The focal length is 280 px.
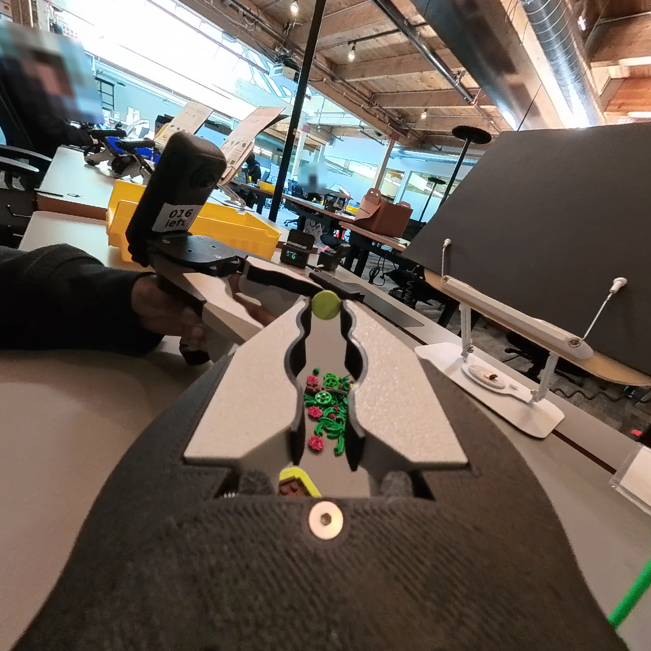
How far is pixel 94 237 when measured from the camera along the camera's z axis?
0.537m

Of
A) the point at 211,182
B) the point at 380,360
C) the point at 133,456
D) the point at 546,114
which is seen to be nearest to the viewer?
the point at 133,456

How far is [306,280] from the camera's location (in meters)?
0.284

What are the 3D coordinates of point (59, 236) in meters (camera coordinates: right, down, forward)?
(-0.463, -0.155, 0.494)

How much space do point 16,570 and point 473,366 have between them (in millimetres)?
558

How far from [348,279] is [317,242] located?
10.688 ft

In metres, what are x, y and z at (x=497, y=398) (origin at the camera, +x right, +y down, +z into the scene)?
(0.272, 0.116, 0.439)

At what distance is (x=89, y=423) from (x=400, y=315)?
60.8 cm

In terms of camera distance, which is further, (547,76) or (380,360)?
(547,76)

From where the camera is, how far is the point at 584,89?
3031 mm

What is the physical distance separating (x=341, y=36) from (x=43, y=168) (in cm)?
599.5

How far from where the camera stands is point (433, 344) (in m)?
0.582

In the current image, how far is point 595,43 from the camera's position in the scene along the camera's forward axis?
313.0cm

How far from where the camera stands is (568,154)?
0.414 m

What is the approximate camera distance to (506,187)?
0.463m

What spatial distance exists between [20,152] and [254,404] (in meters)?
1.580

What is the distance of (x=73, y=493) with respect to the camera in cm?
17.1

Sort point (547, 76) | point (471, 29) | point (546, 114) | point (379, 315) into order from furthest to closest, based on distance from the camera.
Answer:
1. point (546, 114)
2. point (547, 76)
3. point (471, 29)
4. point (379, 315)

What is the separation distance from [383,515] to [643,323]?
0.405 meters

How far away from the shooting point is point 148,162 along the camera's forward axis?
3.681 ft

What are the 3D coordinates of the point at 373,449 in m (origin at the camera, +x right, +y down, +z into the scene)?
(0.012, 0.031, 0.069)

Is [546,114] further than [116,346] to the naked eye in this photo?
Yes

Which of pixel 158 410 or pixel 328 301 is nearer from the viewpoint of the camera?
pixel 328 301
